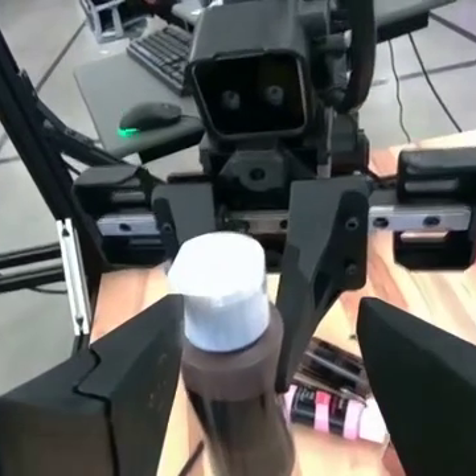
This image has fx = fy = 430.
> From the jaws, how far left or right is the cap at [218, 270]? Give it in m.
0.014 to the left
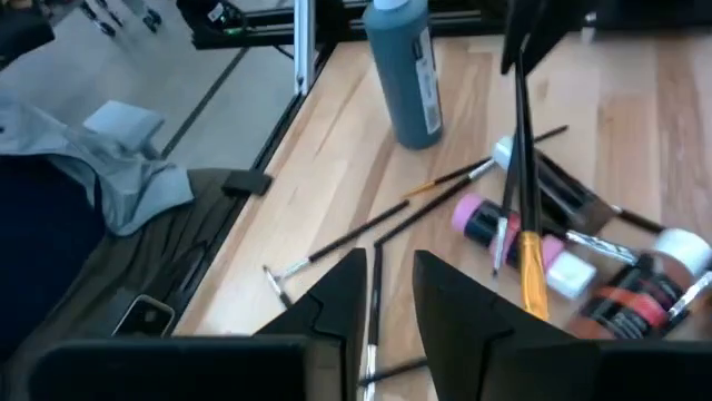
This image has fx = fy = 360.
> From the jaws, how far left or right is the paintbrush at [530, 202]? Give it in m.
0.053 to the right
